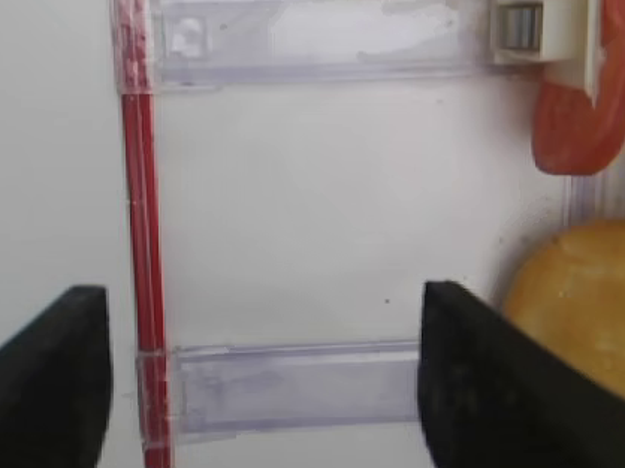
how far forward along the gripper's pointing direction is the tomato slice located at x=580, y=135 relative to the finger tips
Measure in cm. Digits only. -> 11.0
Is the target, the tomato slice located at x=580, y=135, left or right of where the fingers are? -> right
